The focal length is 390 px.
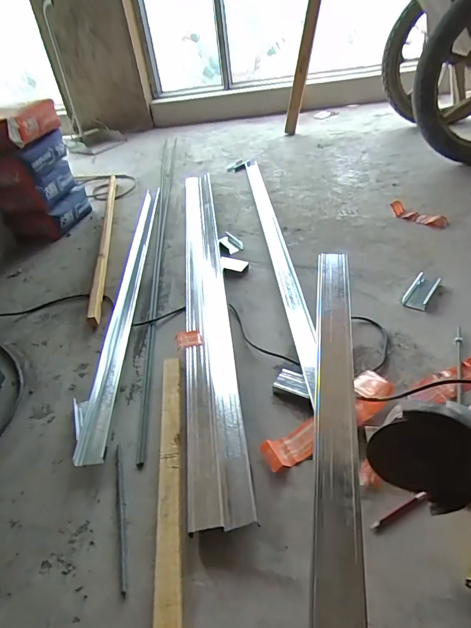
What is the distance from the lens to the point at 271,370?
75.9 centimetres

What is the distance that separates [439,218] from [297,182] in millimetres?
543

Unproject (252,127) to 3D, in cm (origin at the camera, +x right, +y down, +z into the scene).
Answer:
(9.3, -99.9, 206.7)

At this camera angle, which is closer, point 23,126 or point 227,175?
point 23,126

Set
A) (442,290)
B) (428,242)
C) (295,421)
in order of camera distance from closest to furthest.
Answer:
1. (295,421)
2. (442,290)
3. (428,242)

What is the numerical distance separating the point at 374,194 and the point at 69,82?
177.0cm

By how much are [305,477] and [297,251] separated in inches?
25.79

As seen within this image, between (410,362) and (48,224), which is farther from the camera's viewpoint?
(48,224)

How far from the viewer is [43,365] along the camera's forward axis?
0.844m

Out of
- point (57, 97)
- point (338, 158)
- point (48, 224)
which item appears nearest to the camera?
point (48, 224)

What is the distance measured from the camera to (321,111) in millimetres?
2155

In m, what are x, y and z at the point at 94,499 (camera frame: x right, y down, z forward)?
(-0.219, 0.288, 0.600)

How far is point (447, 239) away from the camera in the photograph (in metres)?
1.043

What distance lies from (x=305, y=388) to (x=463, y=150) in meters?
1.186

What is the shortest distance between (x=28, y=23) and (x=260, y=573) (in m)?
2.551

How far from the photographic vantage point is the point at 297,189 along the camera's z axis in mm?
1414

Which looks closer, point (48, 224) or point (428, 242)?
point (428, 242)

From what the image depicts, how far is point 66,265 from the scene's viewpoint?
115.3cm

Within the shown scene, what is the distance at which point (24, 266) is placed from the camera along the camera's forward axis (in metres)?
1.181

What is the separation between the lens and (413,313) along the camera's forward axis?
0.840 meters

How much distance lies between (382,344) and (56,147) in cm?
112.6

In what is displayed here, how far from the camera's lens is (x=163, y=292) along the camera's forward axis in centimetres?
102.8

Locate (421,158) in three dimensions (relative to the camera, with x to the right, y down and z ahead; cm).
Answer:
(72.3, -60.2, 150.0)
